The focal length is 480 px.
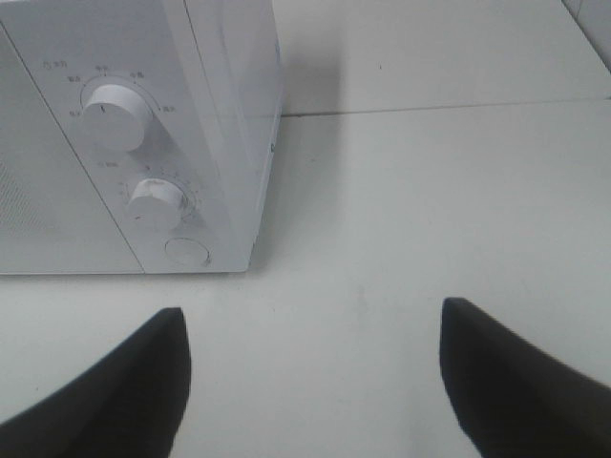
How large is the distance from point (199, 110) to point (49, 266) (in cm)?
23.4

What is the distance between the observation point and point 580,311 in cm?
38.1

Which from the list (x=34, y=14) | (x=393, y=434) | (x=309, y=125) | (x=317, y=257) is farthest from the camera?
(x=309, y=125)

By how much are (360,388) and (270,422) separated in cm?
6.7

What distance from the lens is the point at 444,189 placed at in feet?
1.603

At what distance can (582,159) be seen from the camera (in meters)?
0.509

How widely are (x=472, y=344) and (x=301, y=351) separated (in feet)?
0.937

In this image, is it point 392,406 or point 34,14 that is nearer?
point 34,14

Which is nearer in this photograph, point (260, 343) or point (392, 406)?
point (392, 406)

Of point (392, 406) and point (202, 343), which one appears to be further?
point (202, 343)

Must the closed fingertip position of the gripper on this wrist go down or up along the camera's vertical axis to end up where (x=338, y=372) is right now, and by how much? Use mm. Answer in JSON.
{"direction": "down", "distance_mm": 88}

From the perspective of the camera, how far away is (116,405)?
0.083 m

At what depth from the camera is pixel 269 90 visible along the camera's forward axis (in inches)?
20.12

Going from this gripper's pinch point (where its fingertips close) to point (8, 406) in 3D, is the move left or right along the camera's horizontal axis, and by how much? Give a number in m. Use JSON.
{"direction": "left", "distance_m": 0.043}

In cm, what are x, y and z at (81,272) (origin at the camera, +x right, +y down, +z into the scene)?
(-19.9, 5.3, 42.7)

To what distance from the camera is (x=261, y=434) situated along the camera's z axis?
327mm

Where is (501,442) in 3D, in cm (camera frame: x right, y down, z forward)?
(3.4, 4.0, 8.5)

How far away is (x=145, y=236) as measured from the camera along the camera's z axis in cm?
38.1

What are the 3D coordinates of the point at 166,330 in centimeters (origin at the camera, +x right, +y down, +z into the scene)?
(-3.2, 2.7, 10.8)

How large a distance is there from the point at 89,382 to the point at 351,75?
620 mm

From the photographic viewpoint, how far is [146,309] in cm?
40.5

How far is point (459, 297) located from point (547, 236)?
0.370 feet

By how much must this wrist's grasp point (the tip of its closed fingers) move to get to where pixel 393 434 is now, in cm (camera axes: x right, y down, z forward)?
(5.8, 11.8, 20.2)

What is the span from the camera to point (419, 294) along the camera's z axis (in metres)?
0.400

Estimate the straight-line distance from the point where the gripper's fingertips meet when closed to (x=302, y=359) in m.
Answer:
0.257

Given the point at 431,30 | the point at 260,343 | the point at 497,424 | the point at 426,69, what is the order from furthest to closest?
the point at 431,30
the point at 426,69
the point at 260,343
the point at 497,424

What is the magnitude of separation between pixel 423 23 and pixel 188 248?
21.95 inches
